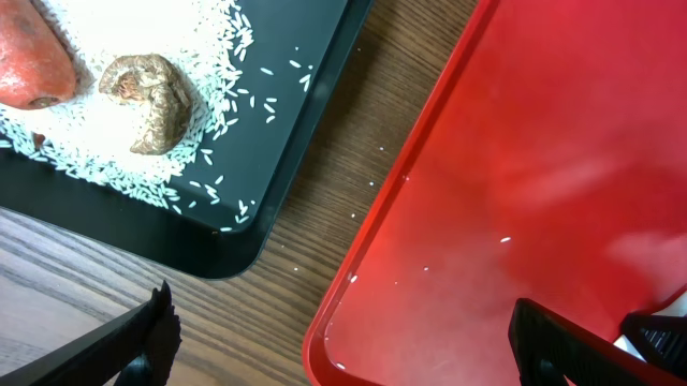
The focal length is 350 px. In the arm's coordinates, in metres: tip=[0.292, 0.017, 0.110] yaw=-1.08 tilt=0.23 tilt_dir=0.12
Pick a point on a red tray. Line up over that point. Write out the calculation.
Red tray: pixel (505, 240)
Spot straight below the gripper: (325, 201)
Gap right in the image ≈ 0.119 m
Gap up in the image ≈ -0.027 m
Image right, in the arm's axes = (cos(yaw), sin(yaw)) = (cos(-1.08), sin(-1.08)) = (0.471, -0.882)
Image up, in the arm's axes = (-sin(yaw), cos(yaw)) = (0.882, 0.471)
Move = gap right × image right + gap up × image up = 0.119 × (0.471, -0.882) + (-0.027) × (0.882, 0.471) = (0.032, -0.118) m
Target = tip + move = (0.292, 0.017) + (0.032, -0.118) = (0.324, -0.101) m
Length of the move = √(0.032² + (-0.118)²) = 0.122 m
Lined up before moving (within 0.02 m)? 0.122 ≥ 0.02, so no
